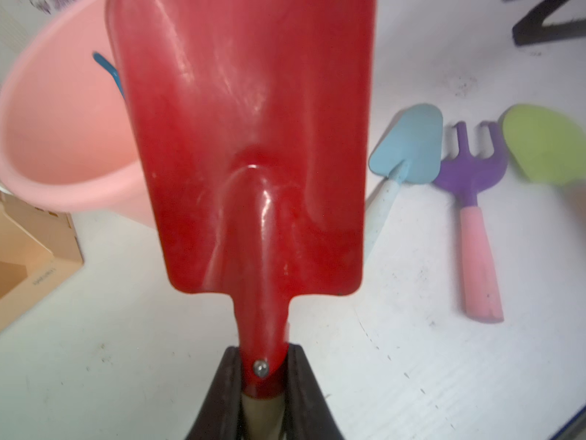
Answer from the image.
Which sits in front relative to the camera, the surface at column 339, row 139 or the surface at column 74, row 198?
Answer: surface at column 339, row 139
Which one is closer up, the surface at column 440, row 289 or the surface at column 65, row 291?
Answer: surface at column 440, row 289
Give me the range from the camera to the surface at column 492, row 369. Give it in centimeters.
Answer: 24.1
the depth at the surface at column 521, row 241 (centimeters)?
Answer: 27.2
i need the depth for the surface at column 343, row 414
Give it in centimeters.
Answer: 23.9
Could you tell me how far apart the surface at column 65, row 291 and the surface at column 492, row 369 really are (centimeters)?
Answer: 49.9
